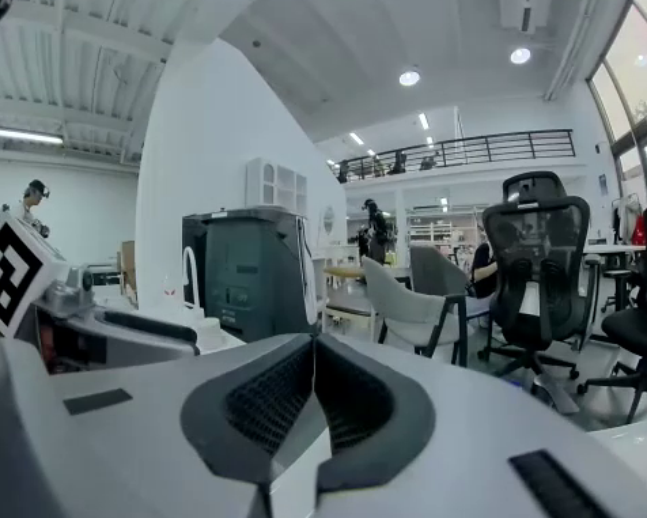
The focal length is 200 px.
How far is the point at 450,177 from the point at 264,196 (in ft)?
15.757

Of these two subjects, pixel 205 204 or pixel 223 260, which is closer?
pixel 223 260

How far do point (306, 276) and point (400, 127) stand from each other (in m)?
6.887

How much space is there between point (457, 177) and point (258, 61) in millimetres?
6049

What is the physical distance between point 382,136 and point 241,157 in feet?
20.016

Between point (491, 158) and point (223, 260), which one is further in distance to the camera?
point (491, 158)

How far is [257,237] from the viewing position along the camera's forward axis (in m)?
1.055

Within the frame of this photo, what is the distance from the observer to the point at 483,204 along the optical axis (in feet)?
16.846

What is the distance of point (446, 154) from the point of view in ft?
15.492

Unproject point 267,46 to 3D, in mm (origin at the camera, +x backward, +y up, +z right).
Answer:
(-3418, 5163, -1339)

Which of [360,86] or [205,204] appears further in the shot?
[360,86]

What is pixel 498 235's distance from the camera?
0.867 metres

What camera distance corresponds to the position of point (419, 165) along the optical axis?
5.446 m

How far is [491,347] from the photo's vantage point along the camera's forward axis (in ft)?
3.781

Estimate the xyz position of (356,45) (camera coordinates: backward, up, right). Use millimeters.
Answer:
(-3535, 5225, 913)

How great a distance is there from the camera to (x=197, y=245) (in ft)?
4.483

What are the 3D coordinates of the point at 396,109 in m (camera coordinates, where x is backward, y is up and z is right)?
(-5.047, 4.381, 2.232)

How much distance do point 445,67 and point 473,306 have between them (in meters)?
6.307

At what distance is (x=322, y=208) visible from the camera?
12.892 feet

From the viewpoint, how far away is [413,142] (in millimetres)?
6191

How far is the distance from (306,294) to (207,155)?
1.821 meters

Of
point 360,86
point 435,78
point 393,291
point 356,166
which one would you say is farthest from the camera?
point 356,166

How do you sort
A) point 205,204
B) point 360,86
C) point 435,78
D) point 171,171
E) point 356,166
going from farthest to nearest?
point 356,166, point 360,86, point 435,78, point 205,204, point 171,171
